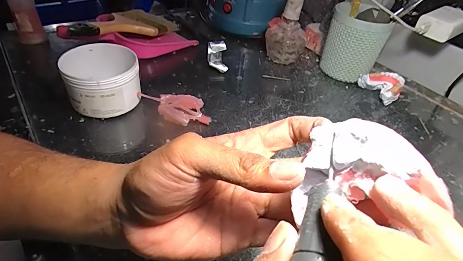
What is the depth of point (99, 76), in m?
0.352
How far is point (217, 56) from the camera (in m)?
0.493
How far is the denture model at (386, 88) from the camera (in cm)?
48.4
